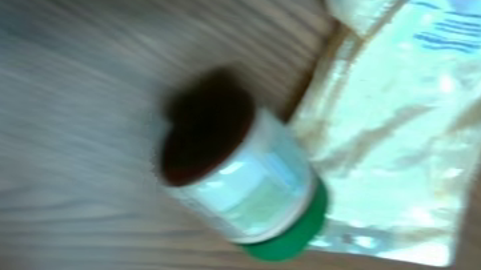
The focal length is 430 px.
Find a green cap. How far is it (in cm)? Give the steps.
Pixel: (280, 248)
Opposite edges: (260, 258), (327, 200)
Size in the image = √((327 - 260)² + (258 - 200)²) = 89 px
Actual size ≈ 5.0 cm
Depth = focal length · actual size / size in the image = 430 · 5.0 / 89 = 24.2 cm
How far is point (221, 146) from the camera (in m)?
0.204
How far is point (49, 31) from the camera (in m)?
0.199
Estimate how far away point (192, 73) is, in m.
0.233
